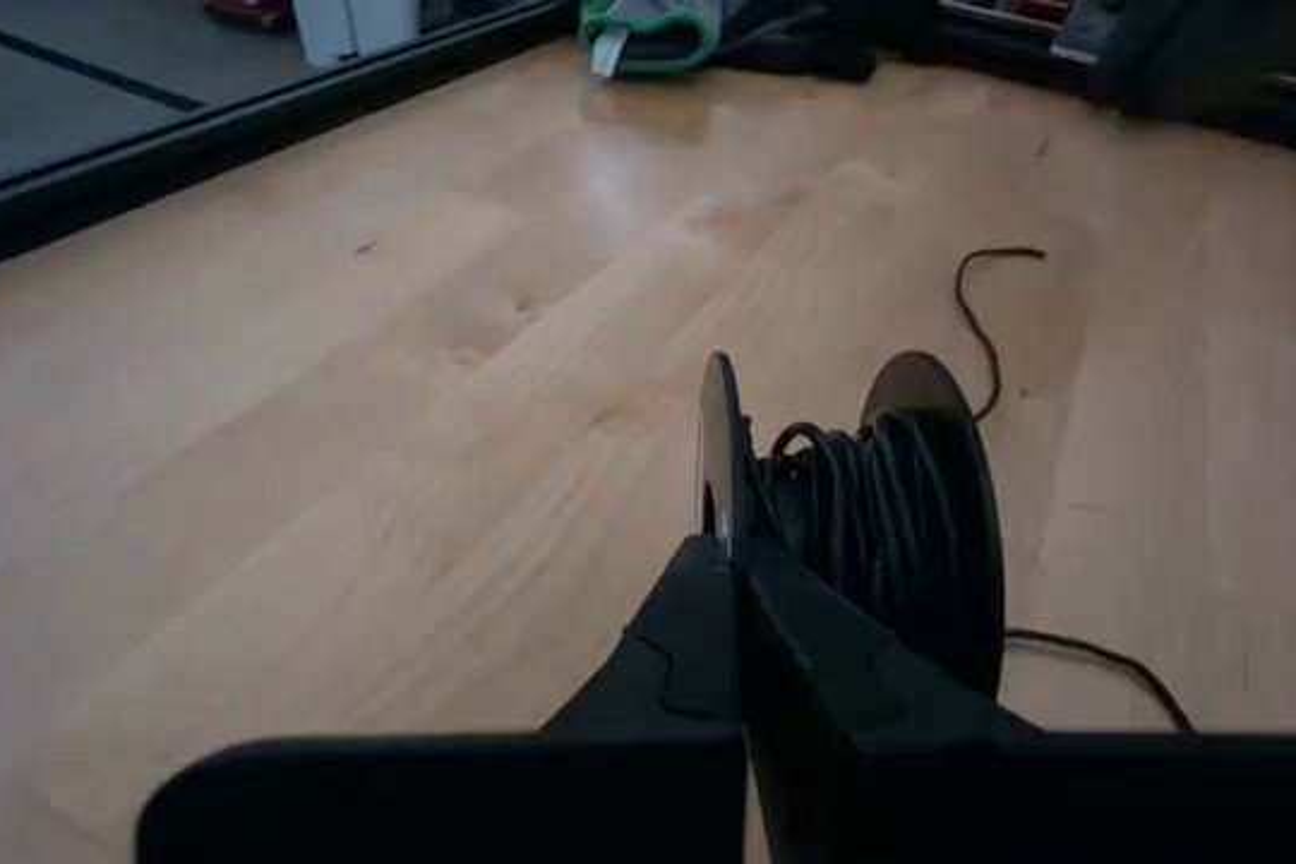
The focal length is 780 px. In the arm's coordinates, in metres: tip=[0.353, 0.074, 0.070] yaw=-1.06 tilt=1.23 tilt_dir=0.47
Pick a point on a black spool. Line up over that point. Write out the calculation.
Black spool: at (870, 517)
Going straight down, the gripper lands at: (675, 806)
Gap right in the picture: about 0.024 m
Gap up in the picture: about 0.018 m
Picture right, in the arm's axes = (cos(yaw), sin(yaw)) = (cos(-1.06), sin(-1.06)) = (0.489, -0.872)
Picture up, in the arm's axes = (-sin(yaw), cos(yaw)) = (0.872, 0.489)
Move = gap right * picture right + gap up * picture up = 0.024 * (0.489, -0.872) + 0.018 * (0.872, 0.489) = (0.027, -0.012) m
Goal = tip + move = (0.353, 0.074) + (0.027, -0.012) = (0.380, 0.062) m
Distance to move = sqrt(0.027^2 + (-0.012)^2) = 0.030 m
Lined up already (within 0.02 m)? 0.030 >= 0.02, so no
